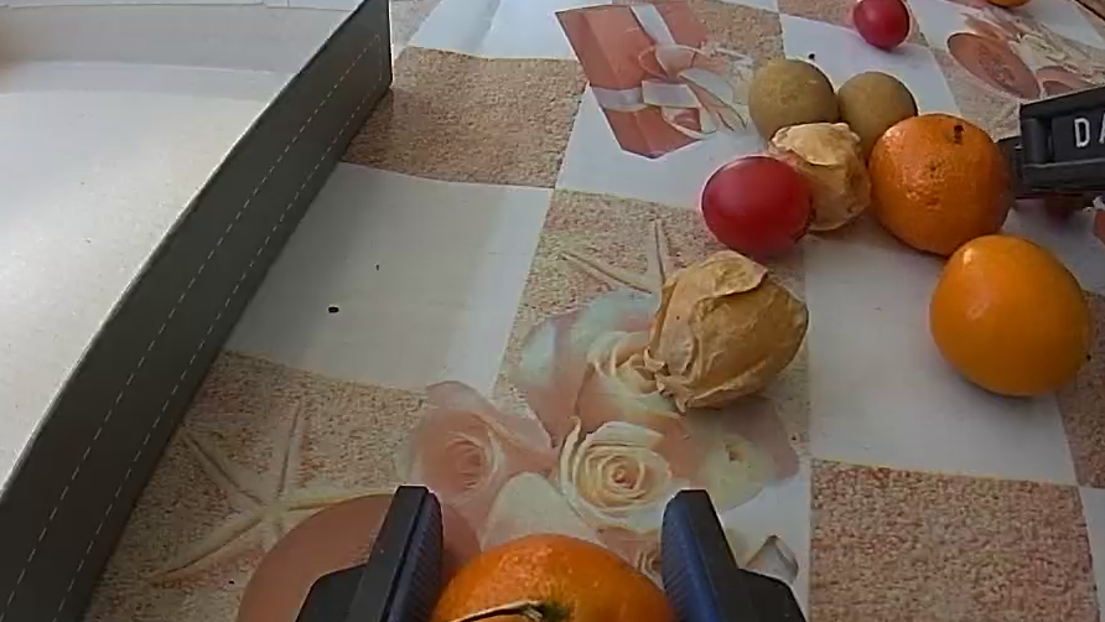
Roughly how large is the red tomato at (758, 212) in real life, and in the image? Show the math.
Physical size ≈ 2.3 cm
Endpoints: (733, 161), (779, 253)
Apparent size = sqrt((779 - 733)^2 + (253 - 161)^2) = 103 px
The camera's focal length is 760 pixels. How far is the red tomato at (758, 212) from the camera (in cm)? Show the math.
Depth = focal length * physical size / apparent size = 760 * 2.3 / 103 = 17.0 cm
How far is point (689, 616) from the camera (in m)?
0.094
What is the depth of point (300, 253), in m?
0.172
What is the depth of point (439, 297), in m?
0.164
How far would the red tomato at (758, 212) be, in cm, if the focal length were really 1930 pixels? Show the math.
Depth = focal length * physical size / apparent size = 1930 * 2.3 / 103 = 43.1 cm
